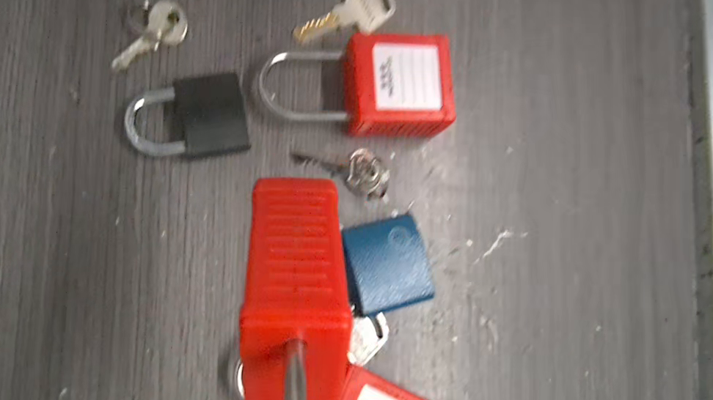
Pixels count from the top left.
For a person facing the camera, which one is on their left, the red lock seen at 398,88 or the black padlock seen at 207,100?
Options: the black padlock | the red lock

the red lock

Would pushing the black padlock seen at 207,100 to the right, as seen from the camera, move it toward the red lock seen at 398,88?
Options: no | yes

yes

